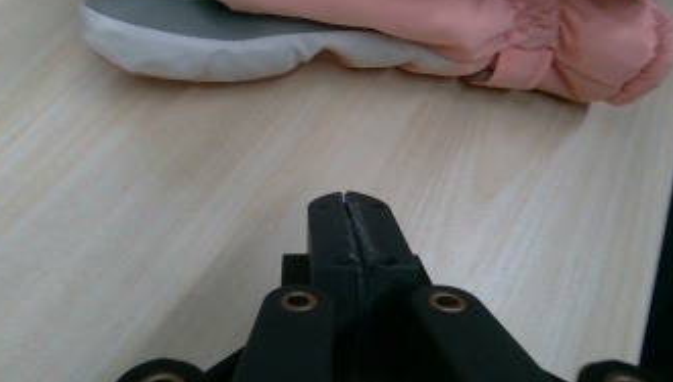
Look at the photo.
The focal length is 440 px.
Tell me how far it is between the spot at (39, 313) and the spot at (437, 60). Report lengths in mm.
Roughly 151 millimetres.
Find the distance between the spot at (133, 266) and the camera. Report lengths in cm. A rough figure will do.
Roughly 13 centimetres.
